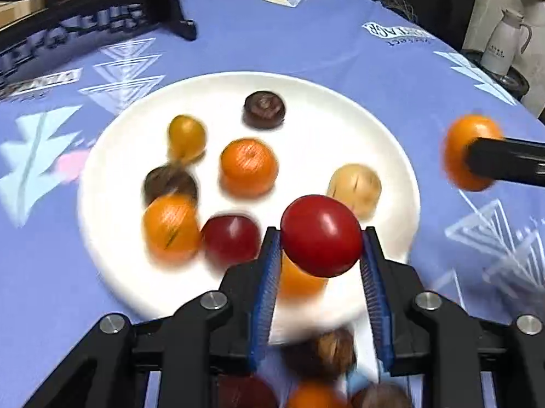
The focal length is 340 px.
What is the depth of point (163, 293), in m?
0.174
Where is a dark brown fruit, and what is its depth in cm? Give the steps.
Position in the image: (264, 107)
Edge pixels: (244, 110), (285, 110)
Span in pixels = 285 - 244 = 41 px
True span ≈ 3.8 cm
Depth = focal length · true span / span in pixels = 340 · 3.8 / 41 = 31.5 cm
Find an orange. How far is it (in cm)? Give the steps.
Position in the image: (249, 166)
Edge pixels: (249, 138), (249, 198)
Span in pixels = 198 - 138 = 60 px
True span ≈ 4.5 cm
Depth = focal length · true span / span in pixels = 340 · 4.5 / 60 = 25.5 cm
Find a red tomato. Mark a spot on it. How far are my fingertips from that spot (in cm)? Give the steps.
Where the fingertips would meet: at (319, 242), depth ≈ 13.1 cm
Red tomato: at (322, 240), depth ≈ 11.0 cm
Ahead = object depth - fingertip depth = 11.0 - 13.1 = -2.1 cm
Right of the fingertips ≈ 0.1 cm
Down from the fingertips ≈ -0.6 cm
Straight-line distance = √(ahead² + right² + down²) = √((-2.1)² + 0.1² + (-0.6)²) = 2.2 cm
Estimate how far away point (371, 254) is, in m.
0.103
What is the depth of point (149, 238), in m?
0.181
